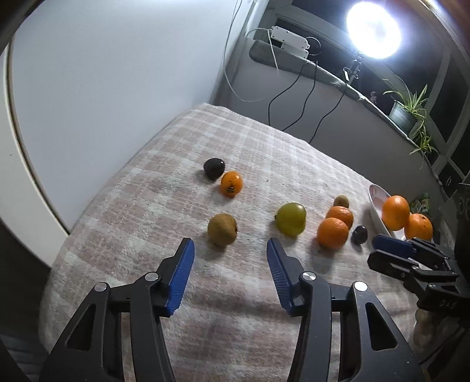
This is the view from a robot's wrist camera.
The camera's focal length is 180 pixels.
Q1. How much jaw opening does the brown kiwi require?
A1. A grasp on the brown kiwi requires a jaw opening of about 2.4 cm.

Q2. How far do you reckon the checked cloth near x=235, y=323 is from the brown kiwi near x=222, y=229?
A2. Measured in 3D, the distance from the checked cloth to the brown kiwi is 7.3 cm.

Q3. Check which of the green fruit and the checked cloth is farther from the camera.
A3. Comparing how far the green fruit and the checked cloth are from the camera, the farther is the green fruit.

